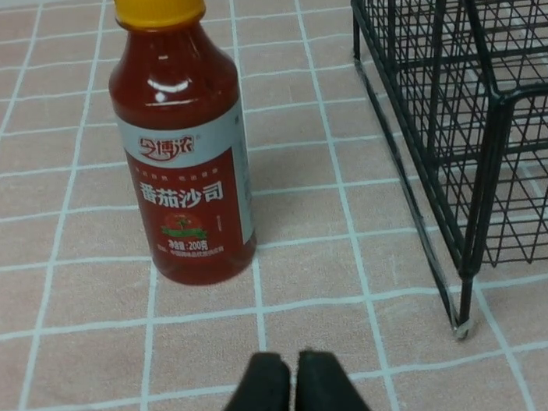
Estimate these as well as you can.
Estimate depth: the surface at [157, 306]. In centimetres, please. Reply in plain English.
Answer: Seen from the camera, the surface at [157, 306] lies at a depth of 30.8 cm.
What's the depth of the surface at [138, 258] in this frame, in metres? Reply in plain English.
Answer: The estimated depth of the surface at [138, 258] from the camera is 0.331 m.
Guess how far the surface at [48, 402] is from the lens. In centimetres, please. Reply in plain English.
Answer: From the lens, the surface at [48, 402] is about 27.3 cm away.
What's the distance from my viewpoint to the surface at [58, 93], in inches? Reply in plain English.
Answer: Looking through the camera, the surface at [58, 93] is about 17.6 in away.
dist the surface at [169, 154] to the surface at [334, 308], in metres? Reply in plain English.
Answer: The 3D distance between the surface at [169, 154] and the surface at [334, 308] comes to 0.098 m.
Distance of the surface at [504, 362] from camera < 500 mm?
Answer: Yes.
